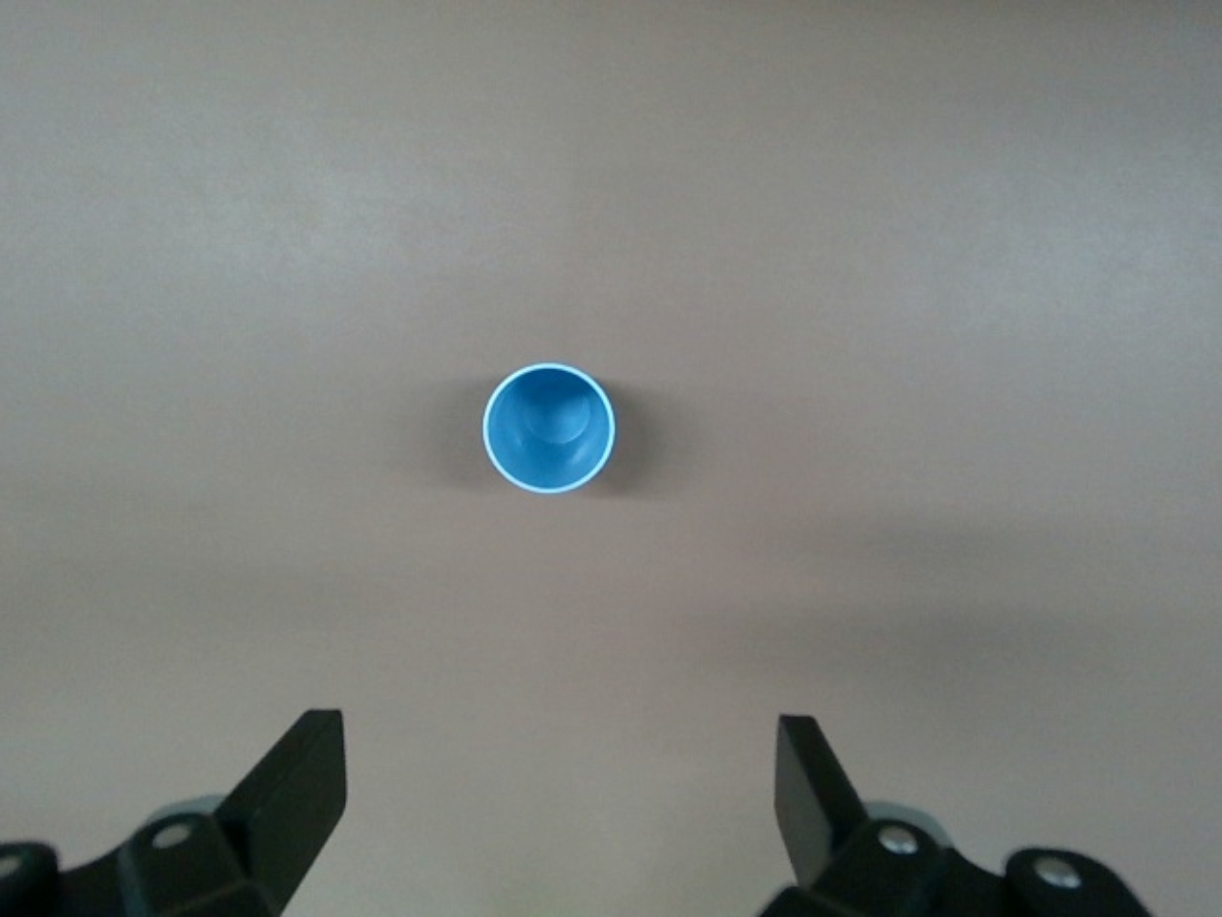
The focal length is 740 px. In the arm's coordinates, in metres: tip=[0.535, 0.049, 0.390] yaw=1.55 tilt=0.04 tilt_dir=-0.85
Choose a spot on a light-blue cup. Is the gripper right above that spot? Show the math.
Light-blue cup: pixel (548, 419)
Spot straight below the gripper: (610, 466)
Error right in the picture ≈ -0.045 m
Error up in the picture ≈ 0.036 m
Picture right, in the arm's axes = (cos(yaw), sin(yaw)) = (cos(1.55), sin(1.55)) = (0.021, 1.000)
Picture up, in the arm's axes = (-sin(yaw), cos(yaw)) = (-1.000, 0.021)
Move = error right × picture right + error up × picture up = -0.045 × (0.021, 1.000) + 0.036 × (-1.000, 0.021) = (-0.037, -0.044) m
Goal = tip + move = (0.535, 0.049) + (-0.037, -0.044) = (0.498, 0.005) m
Length of the move = √((-0.037)² + (-0.044)²) = 0.057 m
Lined up (within 0.02 m)? 0.057 ≥ 0.02, so no
